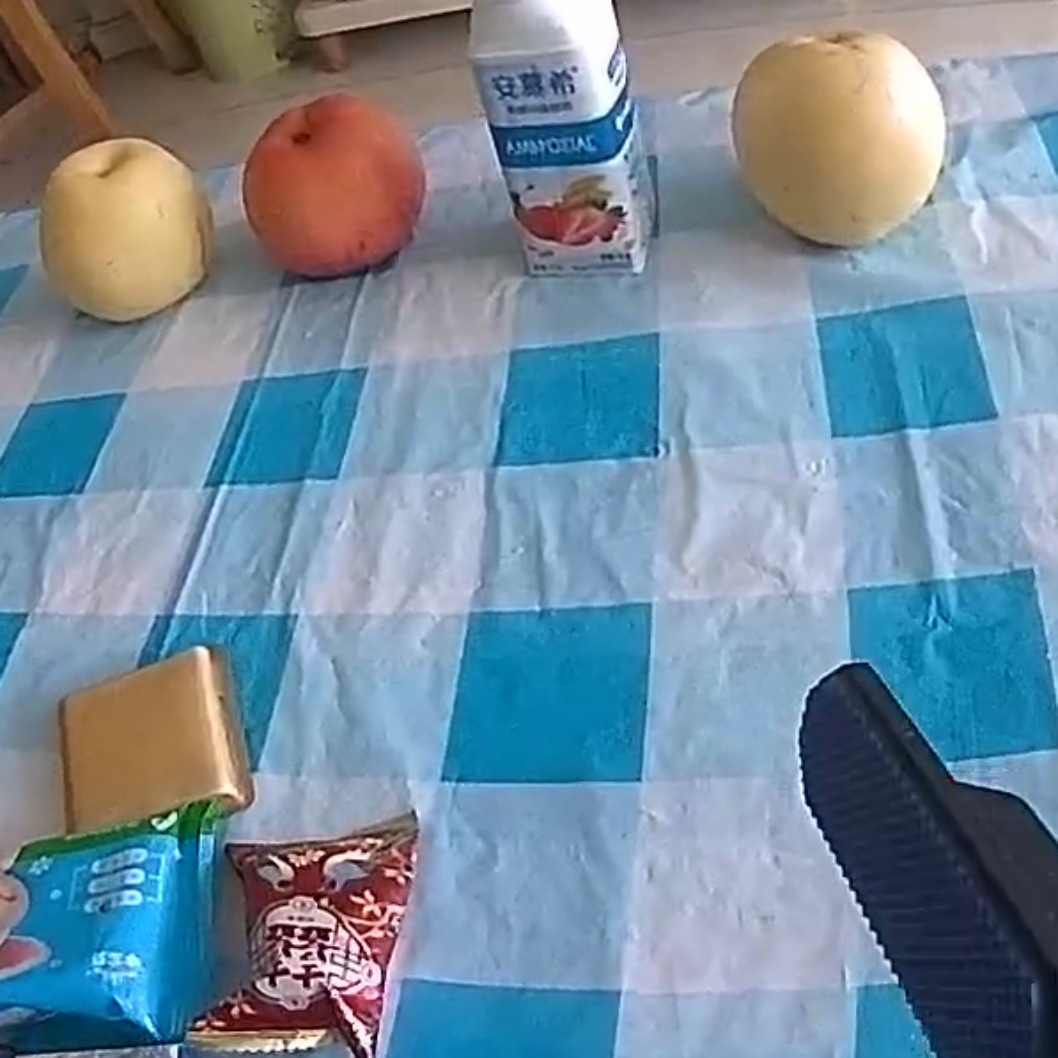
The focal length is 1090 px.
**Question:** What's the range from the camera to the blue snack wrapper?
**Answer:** roughly 9.9 inches

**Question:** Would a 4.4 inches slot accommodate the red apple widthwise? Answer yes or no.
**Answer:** yes

